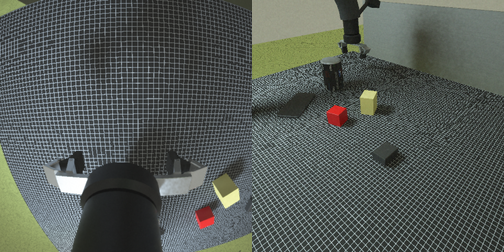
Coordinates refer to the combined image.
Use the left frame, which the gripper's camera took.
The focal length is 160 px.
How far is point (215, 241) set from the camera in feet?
1.437

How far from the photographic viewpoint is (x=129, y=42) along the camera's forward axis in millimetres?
222

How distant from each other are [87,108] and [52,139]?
0.099 metres

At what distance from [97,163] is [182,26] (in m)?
0.292

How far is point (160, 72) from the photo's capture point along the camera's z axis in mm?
238

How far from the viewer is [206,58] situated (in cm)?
22.6

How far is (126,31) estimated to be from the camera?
8.51 inches

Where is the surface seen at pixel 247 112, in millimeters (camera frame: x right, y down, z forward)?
(254, -28, 256)

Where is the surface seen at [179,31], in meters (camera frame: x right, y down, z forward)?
(0.086, -0.155, 0.213)

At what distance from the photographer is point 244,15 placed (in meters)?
0.187

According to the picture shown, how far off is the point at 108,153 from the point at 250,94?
31.3cm

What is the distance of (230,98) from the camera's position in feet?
0.814

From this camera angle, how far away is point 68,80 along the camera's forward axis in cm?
24.5

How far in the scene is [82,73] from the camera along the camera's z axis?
0.241 m

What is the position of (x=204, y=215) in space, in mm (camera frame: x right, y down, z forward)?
(202, 236, 323)

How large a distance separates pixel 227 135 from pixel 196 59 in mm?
168

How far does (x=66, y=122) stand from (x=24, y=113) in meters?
0.097
